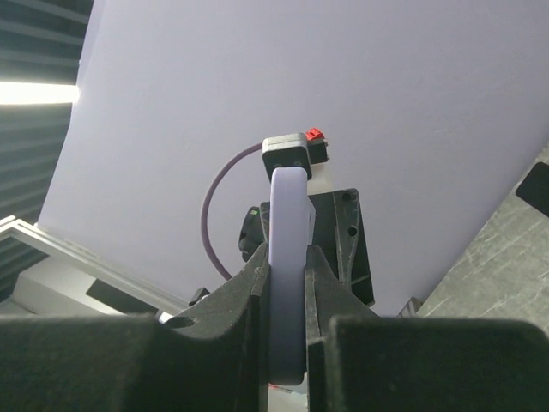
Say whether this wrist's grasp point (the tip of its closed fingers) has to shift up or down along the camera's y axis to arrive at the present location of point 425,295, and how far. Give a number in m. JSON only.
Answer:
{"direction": "down", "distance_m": 0.188}

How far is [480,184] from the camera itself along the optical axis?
71.6 centimetres

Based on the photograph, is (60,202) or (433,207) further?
(60,202)

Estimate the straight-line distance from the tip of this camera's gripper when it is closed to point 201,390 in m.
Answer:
0.095

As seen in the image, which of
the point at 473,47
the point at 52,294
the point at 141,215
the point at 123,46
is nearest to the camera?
the point at 473,47

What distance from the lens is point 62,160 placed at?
0.876 metres

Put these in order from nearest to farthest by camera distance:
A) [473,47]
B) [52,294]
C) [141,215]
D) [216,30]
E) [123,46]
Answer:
1. [473,47]
2. [216,30]
3. [123,46]
4. [141,215]
5. [52,294]

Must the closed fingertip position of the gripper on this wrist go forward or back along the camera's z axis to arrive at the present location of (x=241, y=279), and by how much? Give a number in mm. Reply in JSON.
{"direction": "back", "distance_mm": 46}

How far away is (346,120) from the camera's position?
0.728 metres

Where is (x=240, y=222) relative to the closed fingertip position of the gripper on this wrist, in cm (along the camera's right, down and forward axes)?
(-8.1, 1.9, 69.6)

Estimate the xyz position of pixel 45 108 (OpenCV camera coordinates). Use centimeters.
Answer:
(-164.0, -70.2, 280.5)

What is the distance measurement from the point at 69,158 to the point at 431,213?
31.79 inches

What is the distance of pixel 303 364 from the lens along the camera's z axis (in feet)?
0.350

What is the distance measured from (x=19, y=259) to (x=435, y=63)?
3.683 meters

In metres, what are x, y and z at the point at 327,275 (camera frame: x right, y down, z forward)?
(0.015, 0.020, 0.106)

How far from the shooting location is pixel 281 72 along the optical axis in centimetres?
72.1

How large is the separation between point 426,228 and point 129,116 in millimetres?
673

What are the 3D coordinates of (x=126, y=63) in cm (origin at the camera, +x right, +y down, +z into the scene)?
(-29.8, -28.8, 77.7)

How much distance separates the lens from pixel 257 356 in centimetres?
9.1

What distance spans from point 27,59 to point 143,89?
2173mm

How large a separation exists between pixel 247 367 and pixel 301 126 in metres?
0.700

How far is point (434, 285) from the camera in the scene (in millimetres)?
813

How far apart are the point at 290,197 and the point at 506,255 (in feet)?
2.019

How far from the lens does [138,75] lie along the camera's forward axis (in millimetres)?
779

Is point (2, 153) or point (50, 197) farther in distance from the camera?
point (2, 153)

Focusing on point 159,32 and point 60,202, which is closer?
point 159,32

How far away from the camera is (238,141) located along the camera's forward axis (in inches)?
30.81
